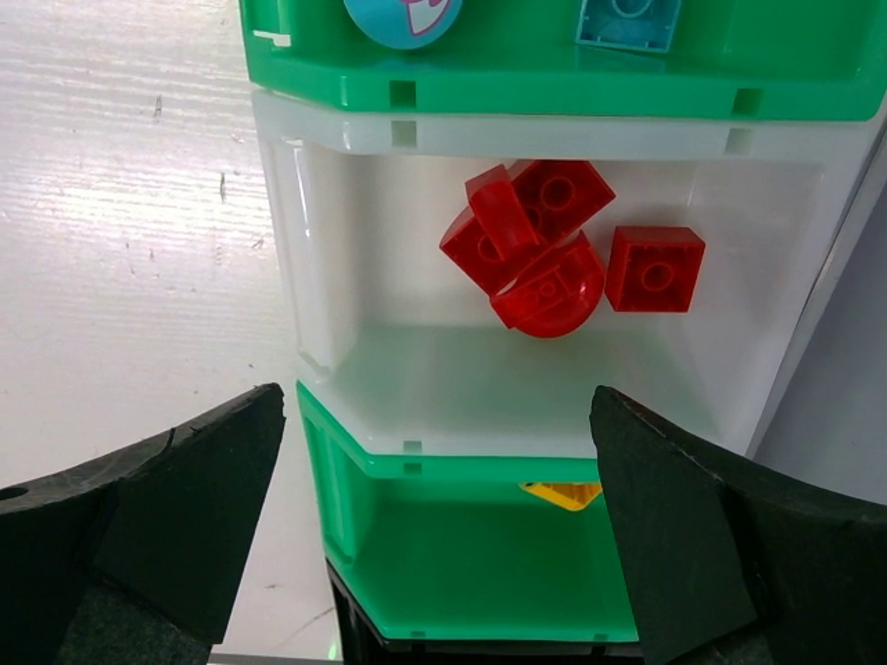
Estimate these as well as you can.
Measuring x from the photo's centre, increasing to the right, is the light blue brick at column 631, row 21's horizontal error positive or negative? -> Positive
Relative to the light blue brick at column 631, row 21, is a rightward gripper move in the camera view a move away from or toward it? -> Toward
